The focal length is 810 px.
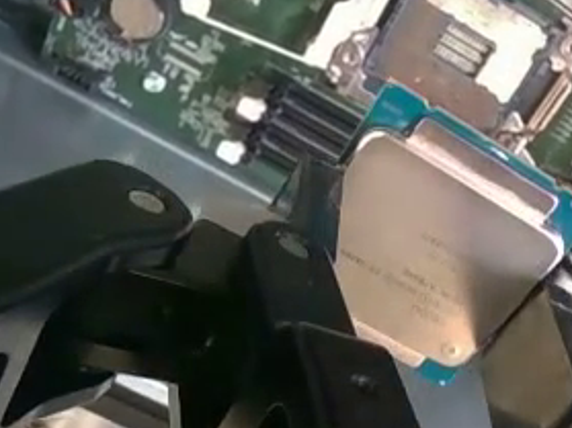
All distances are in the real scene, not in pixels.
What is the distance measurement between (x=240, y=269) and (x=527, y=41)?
226 mm

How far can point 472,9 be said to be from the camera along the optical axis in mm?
302

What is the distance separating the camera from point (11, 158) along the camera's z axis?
29.4 cm

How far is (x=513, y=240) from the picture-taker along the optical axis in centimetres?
14.4

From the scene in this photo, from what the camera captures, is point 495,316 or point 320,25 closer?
point 495,316

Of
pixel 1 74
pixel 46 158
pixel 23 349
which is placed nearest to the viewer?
pixel 23 349

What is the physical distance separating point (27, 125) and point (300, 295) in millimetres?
235

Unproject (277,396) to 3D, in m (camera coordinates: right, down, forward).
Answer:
(-0.001, 0.020, 0.089)

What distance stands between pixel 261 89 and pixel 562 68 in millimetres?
116

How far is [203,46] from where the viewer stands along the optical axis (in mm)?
332

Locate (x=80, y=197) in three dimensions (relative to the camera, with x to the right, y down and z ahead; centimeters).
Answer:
(-2.5, -0.2, 10.6)

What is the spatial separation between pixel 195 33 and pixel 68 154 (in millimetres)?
68

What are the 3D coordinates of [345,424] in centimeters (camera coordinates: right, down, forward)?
(0.6, 2.1, 7.9)

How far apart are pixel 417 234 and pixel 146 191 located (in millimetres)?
55

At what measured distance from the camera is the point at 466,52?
1.013ft

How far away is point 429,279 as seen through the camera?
148 millimetres

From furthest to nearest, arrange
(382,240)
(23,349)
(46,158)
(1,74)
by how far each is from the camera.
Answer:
(1,74), (46,158), (382,240), (23,349)

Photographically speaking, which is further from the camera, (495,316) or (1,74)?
(1,74)

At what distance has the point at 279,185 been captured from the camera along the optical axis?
1.141 ft

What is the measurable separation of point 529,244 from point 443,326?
0.022 metres

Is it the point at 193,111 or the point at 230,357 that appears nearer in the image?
the point at 230,357

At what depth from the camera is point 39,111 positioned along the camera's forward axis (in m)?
0.326

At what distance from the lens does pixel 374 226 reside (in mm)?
148
